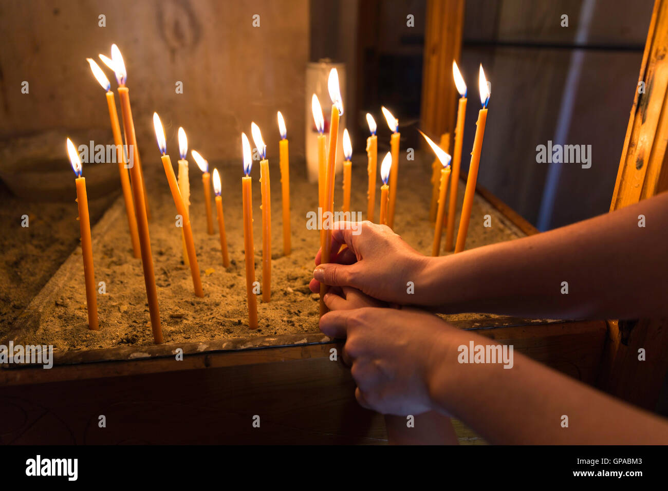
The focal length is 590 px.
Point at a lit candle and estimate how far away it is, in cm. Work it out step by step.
Pixel: (138, 193)
Opposite edges: (114, 44), (158, 343)
Apparent size = √((158 − 114)² + (343 − 44)²) = 302 px
Actual size ≈ 23.5 cm
Distance from the camera = focal length × actual size ÷ apparent size = 590 × 23.5 ÷ 302 = 45.9 cm
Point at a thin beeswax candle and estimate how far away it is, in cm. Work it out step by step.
Pixel: (119, 155)
Opposite edges: (90, 58), (140, 256)
Apparent size = √((140 − 90)² + (256 − 58)²) = 204 px
Actual size ≈ 20.2 cm
Distance from the camera = focal length × actual size ÷ apparent size = 590 × 20.2 ÷ 204 = 58.4 cm
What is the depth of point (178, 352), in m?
0.470
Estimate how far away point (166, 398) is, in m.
0.470
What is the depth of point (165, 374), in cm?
46.2
